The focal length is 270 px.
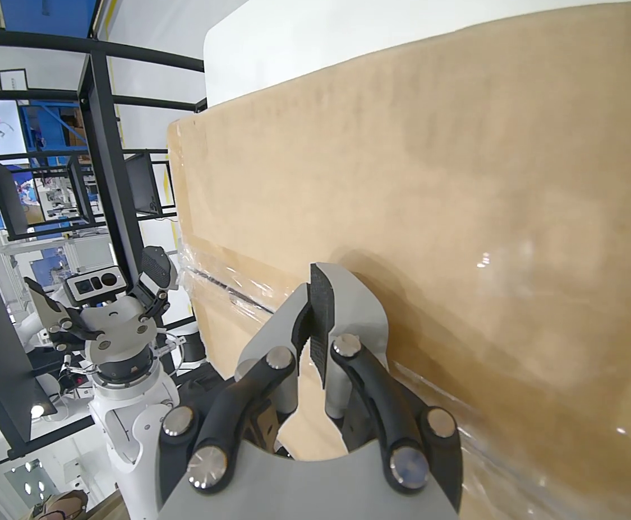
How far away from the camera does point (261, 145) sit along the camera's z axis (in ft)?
0.512

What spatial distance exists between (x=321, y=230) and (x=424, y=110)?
68 mm

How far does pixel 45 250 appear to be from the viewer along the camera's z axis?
2.524 m

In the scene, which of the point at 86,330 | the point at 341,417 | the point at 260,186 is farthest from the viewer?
the point at 86,330

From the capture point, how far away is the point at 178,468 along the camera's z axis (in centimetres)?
5.9

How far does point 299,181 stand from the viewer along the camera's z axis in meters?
0.142

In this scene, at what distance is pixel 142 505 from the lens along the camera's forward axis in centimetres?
33.8

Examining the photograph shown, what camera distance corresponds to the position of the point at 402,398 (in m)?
0.070

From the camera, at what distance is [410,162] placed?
3.91 inches

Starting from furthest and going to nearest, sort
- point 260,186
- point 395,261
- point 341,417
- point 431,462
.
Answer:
point 260,186 → point 395,261 → point 341,417 → point 431,462

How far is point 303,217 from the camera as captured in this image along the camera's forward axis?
144 mm

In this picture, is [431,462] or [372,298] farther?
[372,298]

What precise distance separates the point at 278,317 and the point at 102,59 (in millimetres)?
688

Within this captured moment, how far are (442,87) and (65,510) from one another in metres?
1.259

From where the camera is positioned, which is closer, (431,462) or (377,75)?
(431,462)

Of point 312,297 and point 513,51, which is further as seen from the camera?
point 312,297

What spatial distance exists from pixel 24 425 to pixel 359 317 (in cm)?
83.3

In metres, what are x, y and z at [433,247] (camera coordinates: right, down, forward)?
(0.043, -0.003, 0.100)

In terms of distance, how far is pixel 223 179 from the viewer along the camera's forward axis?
0.192m

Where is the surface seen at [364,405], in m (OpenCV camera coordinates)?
(0.013, 0.041, 0.073)

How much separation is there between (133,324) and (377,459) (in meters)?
0.308

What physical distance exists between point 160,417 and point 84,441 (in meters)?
4.073

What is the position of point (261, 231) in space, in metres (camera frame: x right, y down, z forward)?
(-0.035, -0.016, 0.170)
